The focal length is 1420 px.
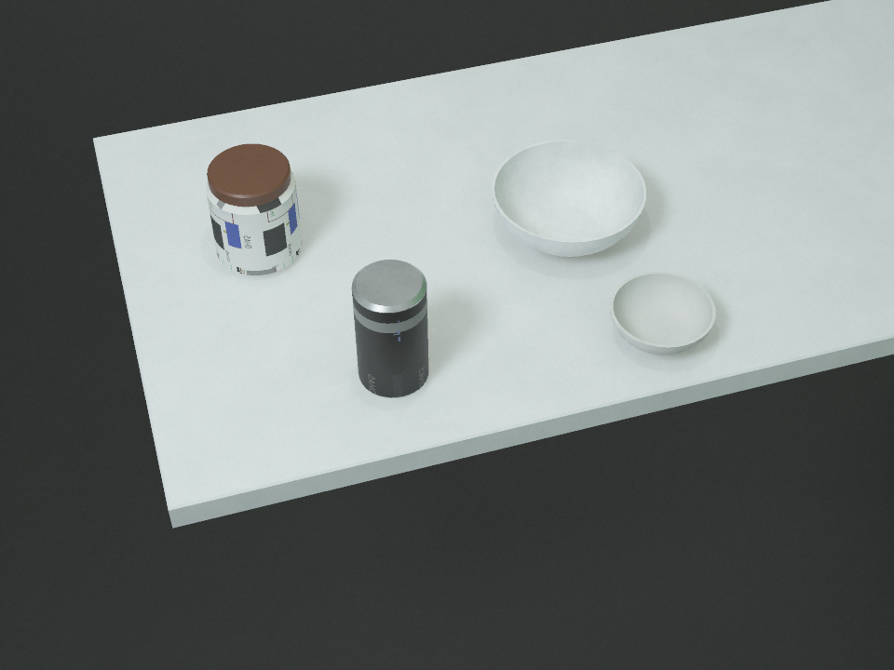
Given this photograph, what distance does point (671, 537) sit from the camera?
2002 millimetres

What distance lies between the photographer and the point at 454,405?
4.281 feet

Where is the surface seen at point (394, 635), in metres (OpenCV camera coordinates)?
(-0.070, 0.402, 1.898)

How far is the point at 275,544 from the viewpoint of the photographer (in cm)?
199.7

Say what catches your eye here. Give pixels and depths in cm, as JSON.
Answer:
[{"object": "jar", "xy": [253, 209], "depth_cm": 135.3}]

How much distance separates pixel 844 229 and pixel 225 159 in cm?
63.3

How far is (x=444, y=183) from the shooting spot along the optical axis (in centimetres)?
151.5

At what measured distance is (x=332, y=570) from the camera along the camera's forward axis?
1.967 m

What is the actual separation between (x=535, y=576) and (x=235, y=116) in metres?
0.774

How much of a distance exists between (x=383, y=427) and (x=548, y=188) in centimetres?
35.4

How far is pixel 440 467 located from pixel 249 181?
828 millimetres

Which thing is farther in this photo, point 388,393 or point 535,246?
point 535,246

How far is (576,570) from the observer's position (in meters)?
1.965

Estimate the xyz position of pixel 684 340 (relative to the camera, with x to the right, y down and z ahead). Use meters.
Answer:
(0.226, 0.005, 1.353)

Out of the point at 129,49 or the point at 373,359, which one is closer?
the point at 373,359

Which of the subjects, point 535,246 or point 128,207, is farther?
point 128,207

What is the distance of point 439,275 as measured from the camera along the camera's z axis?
1.420 metres

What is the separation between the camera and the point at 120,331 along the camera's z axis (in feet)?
7.475
